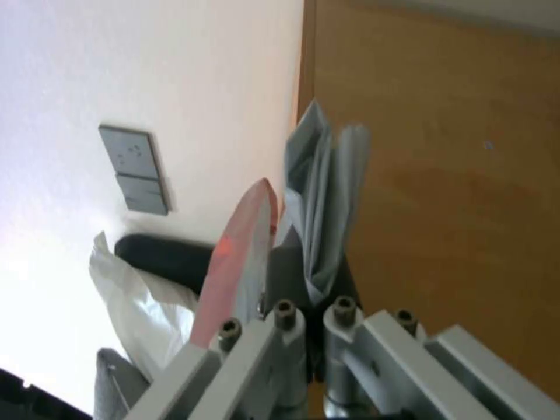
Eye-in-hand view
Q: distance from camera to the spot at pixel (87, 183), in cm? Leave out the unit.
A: 58.2
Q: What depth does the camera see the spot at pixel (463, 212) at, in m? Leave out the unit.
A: 0.197
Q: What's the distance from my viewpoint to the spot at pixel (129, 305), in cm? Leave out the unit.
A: 64.5
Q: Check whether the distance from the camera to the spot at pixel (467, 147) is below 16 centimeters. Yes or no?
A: no
